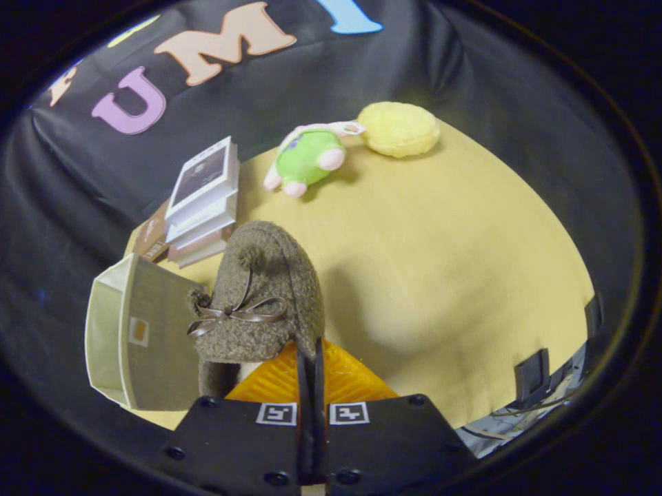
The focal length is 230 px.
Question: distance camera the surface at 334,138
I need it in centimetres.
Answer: 36.2 centimetres

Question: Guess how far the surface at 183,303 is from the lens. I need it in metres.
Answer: 0.302 metres

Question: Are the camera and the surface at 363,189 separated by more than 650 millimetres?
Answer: no

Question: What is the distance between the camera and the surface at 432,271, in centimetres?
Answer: 28.9 centimetres

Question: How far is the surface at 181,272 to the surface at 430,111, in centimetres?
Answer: 96.6 centimetres

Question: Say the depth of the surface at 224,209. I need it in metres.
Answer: 0.374 metres

